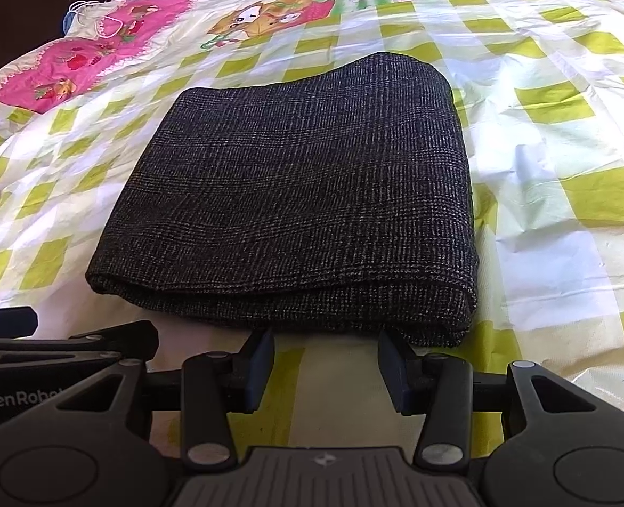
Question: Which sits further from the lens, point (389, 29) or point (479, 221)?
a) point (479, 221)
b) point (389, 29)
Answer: b

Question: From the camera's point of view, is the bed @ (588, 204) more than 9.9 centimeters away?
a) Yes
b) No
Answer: a

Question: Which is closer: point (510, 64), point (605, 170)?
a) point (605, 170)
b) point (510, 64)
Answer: a

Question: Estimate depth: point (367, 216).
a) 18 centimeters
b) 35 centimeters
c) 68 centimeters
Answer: a

